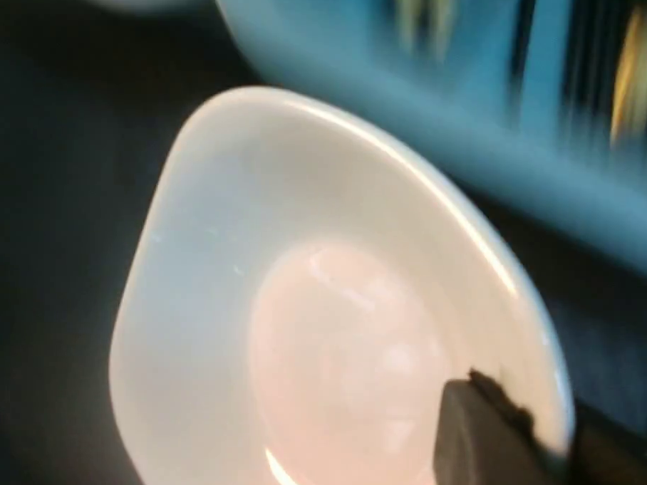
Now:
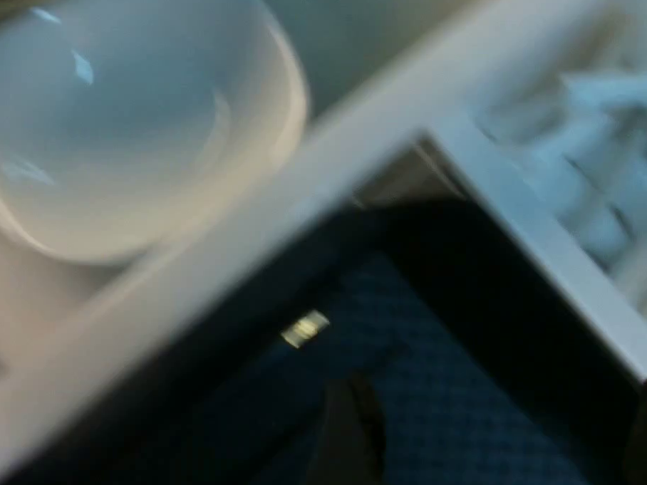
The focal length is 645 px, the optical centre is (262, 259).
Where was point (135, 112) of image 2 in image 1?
out of view
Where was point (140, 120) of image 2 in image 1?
out of view
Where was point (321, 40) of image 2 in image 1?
out of view
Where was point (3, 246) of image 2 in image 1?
out of view
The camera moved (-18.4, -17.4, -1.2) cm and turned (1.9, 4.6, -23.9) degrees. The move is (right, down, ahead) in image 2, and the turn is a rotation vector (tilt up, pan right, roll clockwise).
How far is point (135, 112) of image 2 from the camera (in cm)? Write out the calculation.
In image 1: out of view, so can't triangulate
Depth by eye ≈ 30.9 cm
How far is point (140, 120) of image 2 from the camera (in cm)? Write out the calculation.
In image 1: out of view, so can't triangulate
Depth by eye ≈ 30.9 cm
